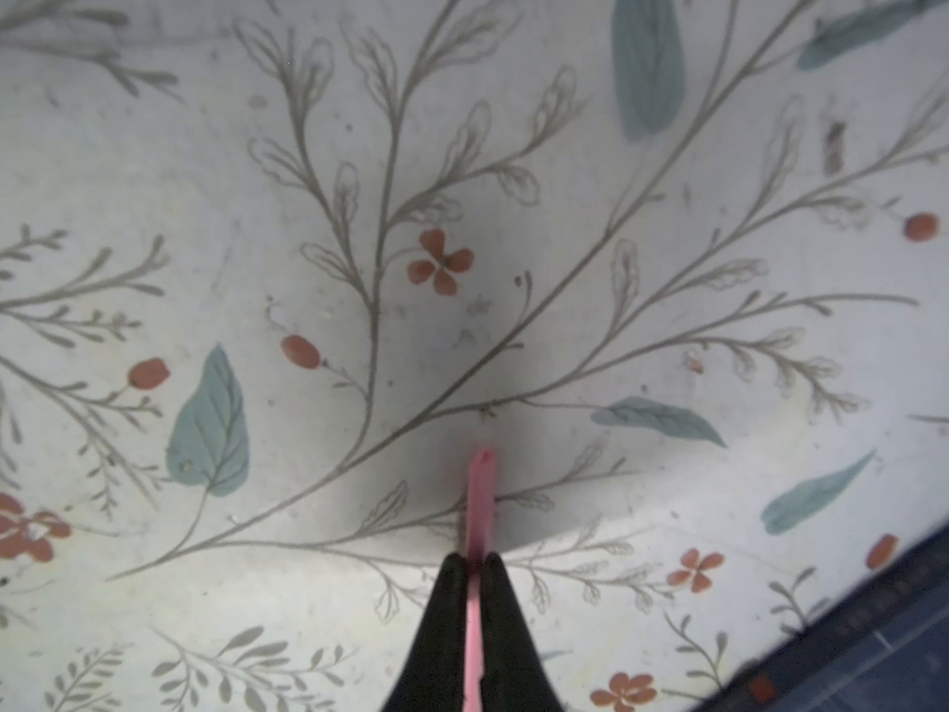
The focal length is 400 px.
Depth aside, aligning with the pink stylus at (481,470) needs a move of 0.0cm right and 2.3cm up.
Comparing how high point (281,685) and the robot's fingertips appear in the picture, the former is lower.
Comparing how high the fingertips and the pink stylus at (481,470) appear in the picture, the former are lower.
